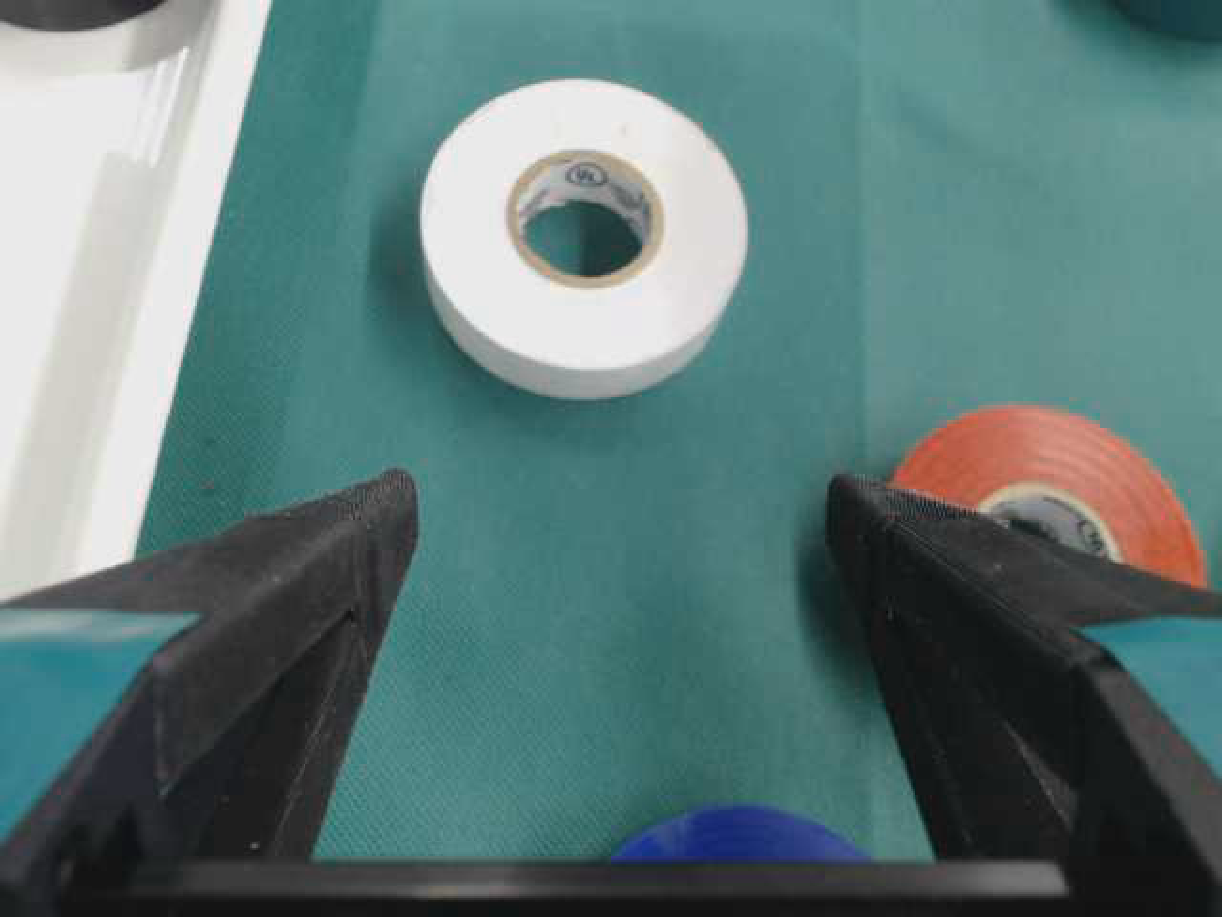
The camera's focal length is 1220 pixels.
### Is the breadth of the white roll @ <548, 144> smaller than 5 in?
Yes.

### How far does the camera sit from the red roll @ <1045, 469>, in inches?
Approximately 11 in.

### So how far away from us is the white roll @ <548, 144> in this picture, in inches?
Approximately 11 in.

